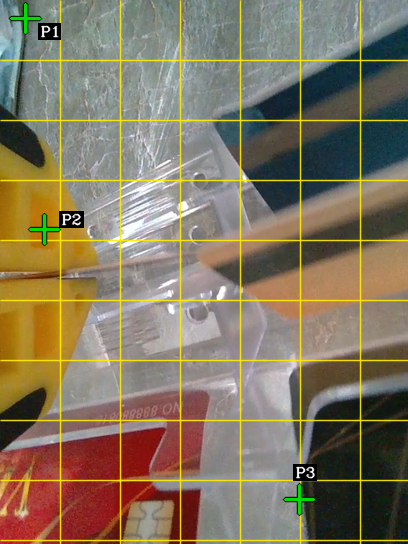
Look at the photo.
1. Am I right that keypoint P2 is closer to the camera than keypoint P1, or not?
Yes
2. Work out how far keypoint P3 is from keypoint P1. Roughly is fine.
Approximately 268 mm
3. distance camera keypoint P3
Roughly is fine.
Approximately 147 mm
